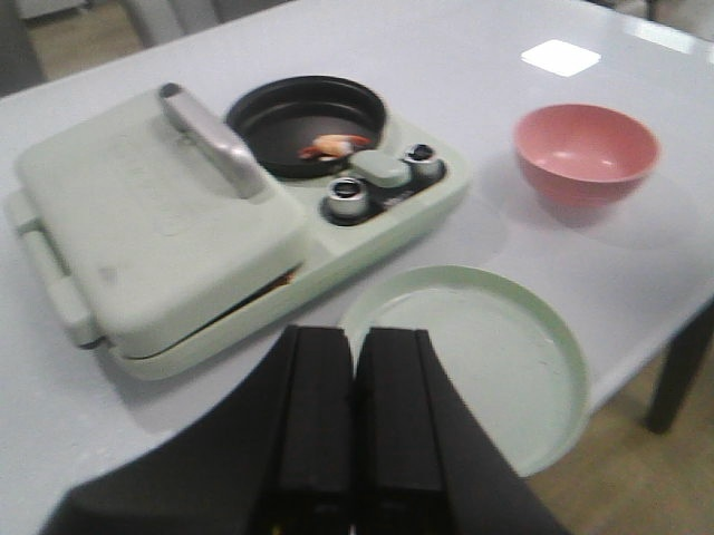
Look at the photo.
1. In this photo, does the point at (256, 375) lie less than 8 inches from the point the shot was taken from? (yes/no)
Yes.
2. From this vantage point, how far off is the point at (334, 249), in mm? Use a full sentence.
The depth of the point at (334, 249) is 444 millimeters.
